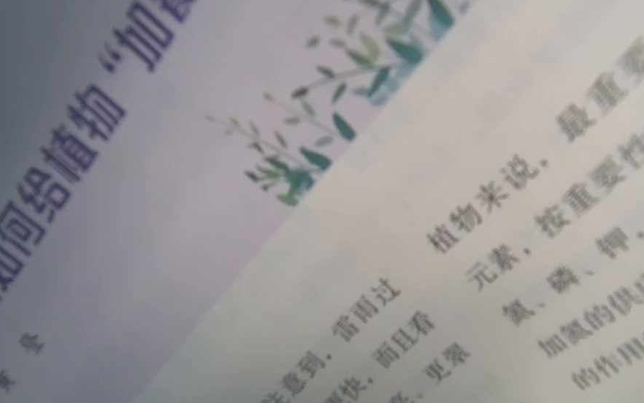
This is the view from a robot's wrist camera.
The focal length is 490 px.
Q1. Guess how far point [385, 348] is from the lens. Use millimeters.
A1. Looks like 82mm.

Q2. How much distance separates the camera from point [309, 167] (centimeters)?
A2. 7.2cm, roughly.

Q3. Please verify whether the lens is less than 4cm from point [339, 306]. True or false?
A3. False.

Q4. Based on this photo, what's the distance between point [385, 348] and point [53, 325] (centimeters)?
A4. About 5.5cm, straight-line.

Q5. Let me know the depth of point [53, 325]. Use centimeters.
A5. Around 9.0cm.

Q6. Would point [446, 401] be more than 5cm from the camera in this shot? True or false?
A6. True.

